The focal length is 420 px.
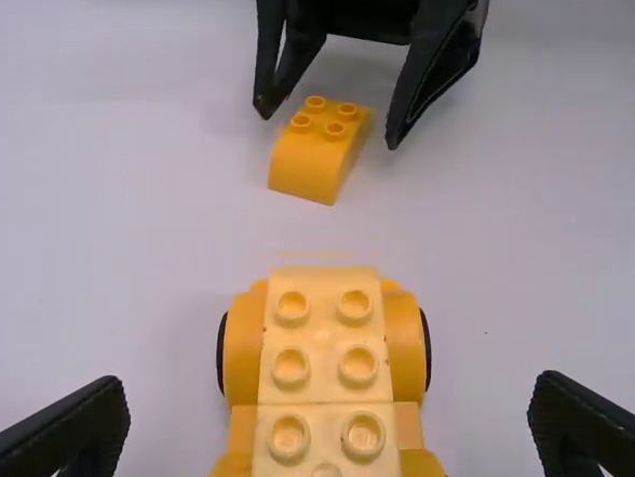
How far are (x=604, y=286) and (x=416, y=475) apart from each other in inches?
4.64

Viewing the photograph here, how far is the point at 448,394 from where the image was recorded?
13.7 centimetres

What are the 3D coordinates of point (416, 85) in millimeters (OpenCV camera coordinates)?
(41, -64, 175)

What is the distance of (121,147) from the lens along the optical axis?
0.22 metres

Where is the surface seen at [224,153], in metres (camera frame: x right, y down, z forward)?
(-0.047, -0.043, 0.216)

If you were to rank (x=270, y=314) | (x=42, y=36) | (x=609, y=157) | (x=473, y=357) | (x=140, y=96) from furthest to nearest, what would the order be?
(x=42, y=36)
(x=140, y=96)
(x=609, y=157)
(x=473, y=357)
(x=270, y=314)

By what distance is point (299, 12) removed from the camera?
0.22m

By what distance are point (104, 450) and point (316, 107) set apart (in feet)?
0.53

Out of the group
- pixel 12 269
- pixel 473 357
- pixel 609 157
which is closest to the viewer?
pixel 473 357

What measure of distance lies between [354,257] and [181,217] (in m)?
0.08

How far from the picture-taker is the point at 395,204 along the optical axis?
192mm

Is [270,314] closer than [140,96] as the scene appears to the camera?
Yes

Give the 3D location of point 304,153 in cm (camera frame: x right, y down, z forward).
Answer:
(-0.6, -3.8, 18.7)

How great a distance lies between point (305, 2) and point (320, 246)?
129mm

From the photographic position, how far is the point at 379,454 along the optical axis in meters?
0.09

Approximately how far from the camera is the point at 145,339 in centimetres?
15.1

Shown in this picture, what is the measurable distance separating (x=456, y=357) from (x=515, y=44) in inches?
9.61

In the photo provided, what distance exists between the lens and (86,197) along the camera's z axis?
0.20 m

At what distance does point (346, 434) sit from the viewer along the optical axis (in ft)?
0.29

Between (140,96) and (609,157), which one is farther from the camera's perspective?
(140,96)

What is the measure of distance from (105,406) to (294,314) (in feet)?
0.16

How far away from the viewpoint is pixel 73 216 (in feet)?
0.62

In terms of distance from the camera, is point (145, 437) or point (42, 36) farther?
point (42, 36)
